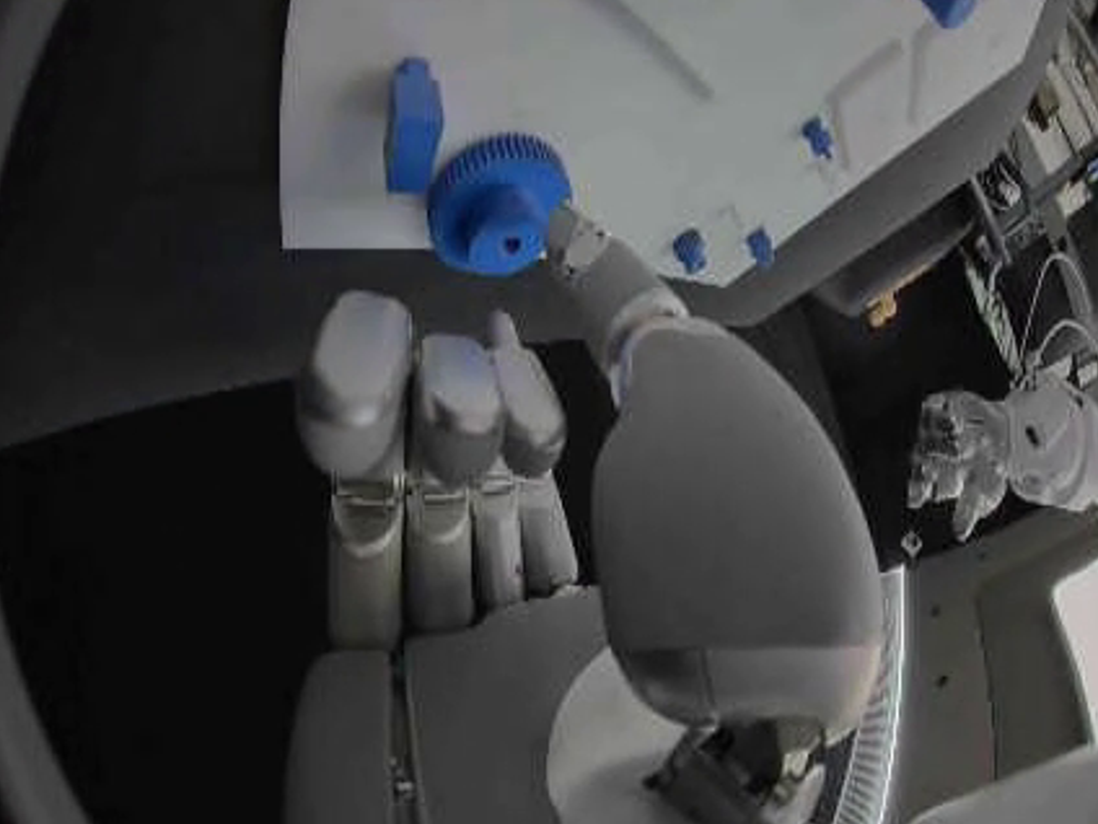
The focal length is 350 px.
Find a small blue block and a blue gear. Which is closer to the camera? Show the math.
Small blue block: pixel (413, 123), depth ≈ 6.7 cm
Blue gear: pixel (498, 203), depth ≈ 11.6 cm
Comparison: 6.7 < 11.6
Closer: small blue block
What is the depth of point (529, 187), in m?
0.122
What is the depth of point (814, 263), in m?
0.445
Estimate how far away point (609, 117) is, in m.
0.120
